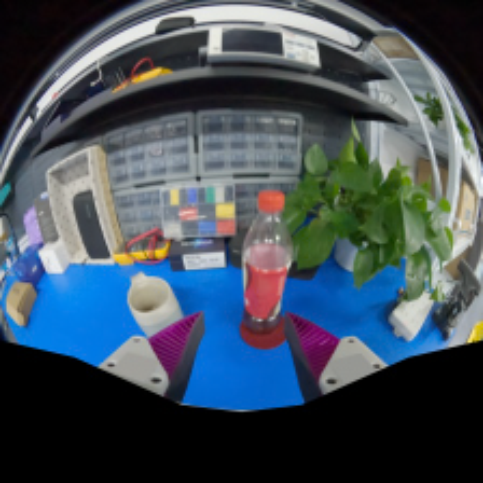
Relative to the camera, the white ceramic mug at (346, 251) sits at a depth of 16.7 inches.
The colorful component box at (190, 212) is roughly 5.2 inches across.
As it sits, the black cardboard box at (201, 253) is 2.2 inches tall.
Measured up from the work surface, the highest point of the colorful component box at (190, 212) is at 7.2 inches.
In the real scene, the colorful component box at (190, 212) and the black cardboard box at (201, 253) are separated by 4.4 inches, point to point.
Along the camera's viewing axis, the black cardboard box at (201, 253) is 17.0 inches out.
